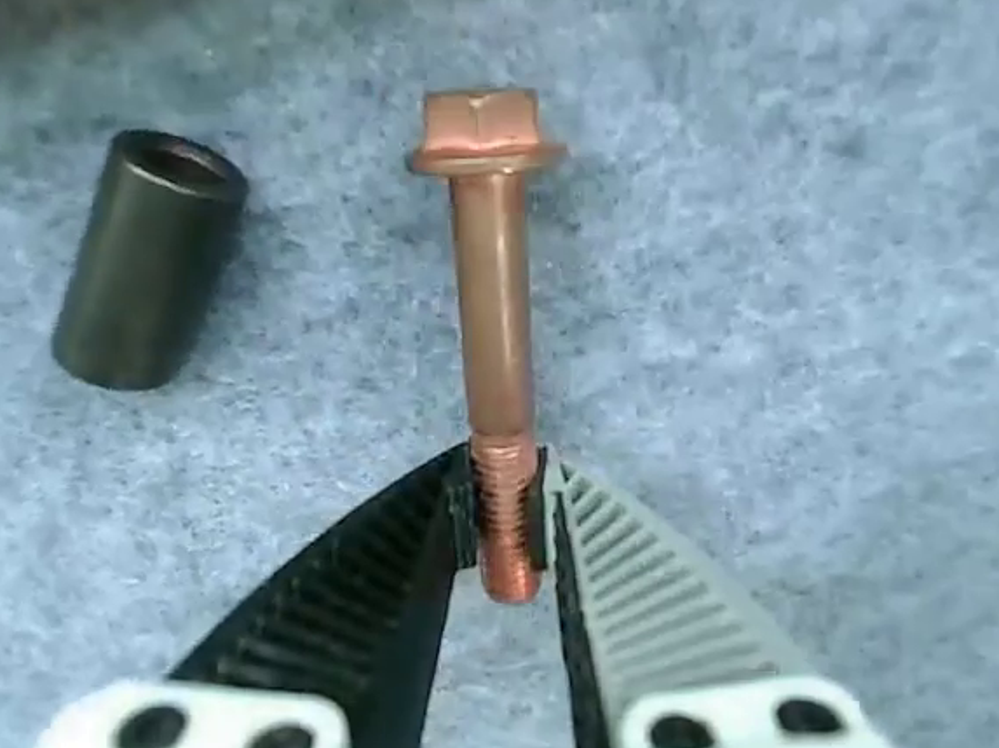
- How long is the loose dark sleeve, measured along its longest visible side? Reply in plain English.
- Approximately 3.7cm.
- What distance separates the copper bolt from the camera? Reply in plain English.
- About 10.3cm.
